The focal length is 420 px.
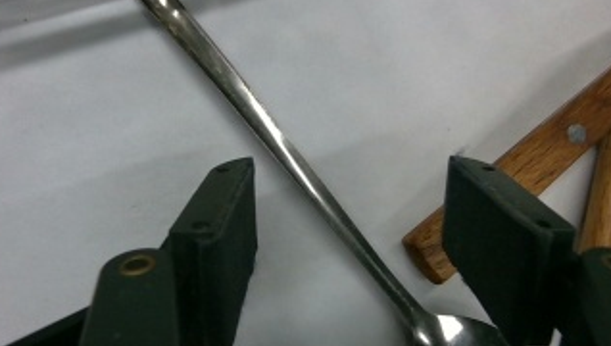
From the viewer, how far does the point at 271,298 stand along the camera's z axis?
115 millimetres

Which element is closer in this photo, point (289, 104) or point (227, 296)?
point (227, 296)

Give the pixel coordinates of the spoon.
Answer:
(294, 164)

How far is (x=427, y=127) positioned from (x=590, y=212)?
2.23 inches

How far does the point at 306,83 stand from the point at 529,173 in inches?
2.84

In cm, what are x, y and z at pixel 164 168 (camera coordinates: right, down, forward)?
(-4.0, -0.1, 12.0)

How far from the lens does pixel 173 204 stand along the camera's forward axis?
0.387ft

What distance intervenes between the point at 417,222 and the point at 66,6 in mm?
126

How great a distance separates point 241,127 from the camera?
0.413 ft

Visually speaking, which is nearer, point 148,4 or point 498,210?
point 498,210

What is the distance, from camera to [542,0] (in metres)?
0.154

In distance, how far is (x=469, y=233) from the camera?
0.280 feet

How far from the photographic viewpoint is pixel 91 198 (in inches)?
4.54

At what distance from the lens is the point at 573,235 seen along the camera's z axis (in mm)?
65

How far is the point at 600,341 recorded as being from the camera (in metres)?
0.052

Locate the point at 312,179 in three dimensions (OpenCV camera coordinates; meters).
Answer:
(0.002, 0.002, 0.125)

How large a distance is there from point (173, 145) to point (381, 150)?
0.206 feet
